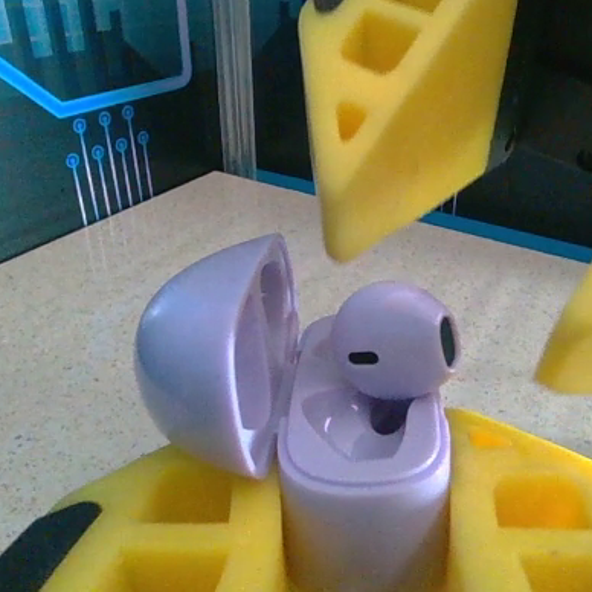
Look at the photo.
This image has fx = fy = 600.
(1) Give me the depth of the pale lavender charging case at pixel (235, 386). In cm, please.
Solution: 6.0 centimetres
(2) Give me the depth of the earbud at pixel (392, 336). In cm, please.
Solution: 7.1 centimetres
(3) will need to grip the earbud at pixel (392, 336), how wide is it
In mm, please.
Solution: 15 millimetres
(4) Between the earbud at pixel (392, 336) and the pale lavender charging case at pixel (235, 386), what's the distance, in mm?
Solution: 20 millimetres
